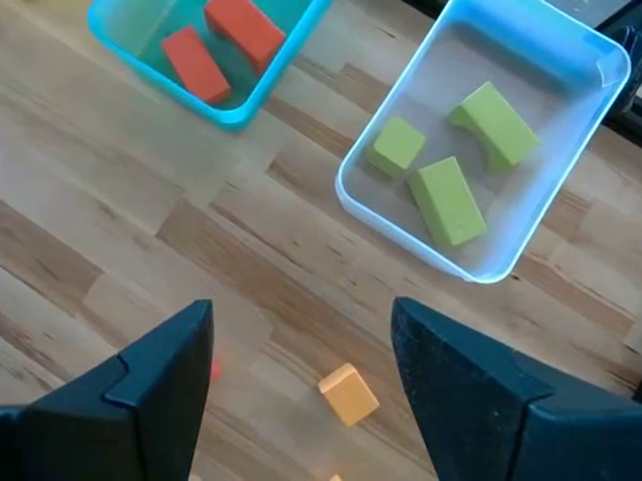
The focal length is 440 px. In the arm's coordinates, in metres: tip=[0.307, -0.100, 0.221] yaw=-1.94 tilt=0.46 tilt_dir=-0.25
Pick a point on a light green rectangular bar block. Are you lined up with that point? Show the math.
Light green rectangular bar block: at (443, 198)
Spot straight below the gripper: (297, 295)
Error right in the image: about 0.105 m
Error up in the image: about 0.071 m
Image right, in the arm's axes = (cos(yaw), sin(yaw)) = (cos(-1.94), sin(-1.94)) = (-0.361, -0.933)
Image up, in the arm's axes = (-sin(yaw), cos(yaw)) = (0.933, -0.361)
Move = error right * image right + error up * image up = 0.105 * (-0.361, -0.933) + 0.071 * (0.933, -0.361) = (0.028, -0.124) m
Goal = tip + move = (0.307, -0.100) + (0.028, -0.124) = (0.335, -0.224) m
Length of the move = sqrt(0.028^2 + (-0.124)^2) = 0.127 m
Lined up (within 0.02 m)? 0.127 >= 0.02, so no
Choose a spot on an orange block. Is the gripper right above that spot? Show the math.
Orange block: at (197, 68)
Spot straight below the gripper: (297, 295)
Error right in the image: about -0.077 m
Error up in the image: about 0.175 m
Image right, in the arm's axes = (cos(yaw), sin(yaw)) = (cos(-1.94), sin(-1.94)) = (-0.361, -0.933)
Image up, in the arm's axes = (-sin(yaw), cos(yaw)) = (0.933, -0.361)
Move = error right * image right + error up * image up = -0.077 * (-0.361, -0.933) + 0.175 * (0.933, -0.361) = (0.191, 0.009) m
Goal = tip + move = (0.307, -0.100) + (0.191, 0.009) = (0.498, -0.091) m
Length of the move = sqrt(0.191^2 + 0.009^2) = 0.191 m
Lined up (within 0.02 m)? 0.191 >= 0.02, so no
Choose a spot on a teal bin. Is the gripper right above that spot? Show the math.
Teal bin: at (131, 24)
Spot straight below the gripper: (297, 295)
Error right in the image: about -0.130 m
Error up in the image: about 0.210 m
Image right, in the arm's axes = (cos(yaw), sin(yaw)) = (cos(-1.94), sin(-1.94)) = (-0.361, -0.933)
Image up, in the arm's axes = (-sin(yaw), cos(yaw)) = (0.933, -0.361)
Move = error right * image right + error up * image up = -0.130 * (-0.361, -0.933) + 0.210 * (0.933, -0.361) = (0.243, 0.045) m
Goal = tip + move = (0.307, -0.100) + (0.243, 0.045) = (0.550, -0.055) m
Length of the move = sqrt(0.243^2 + 0.045^2) = 0.247 m
Lined up (within 0.02 m)? 0.247 >= 0.02, so no
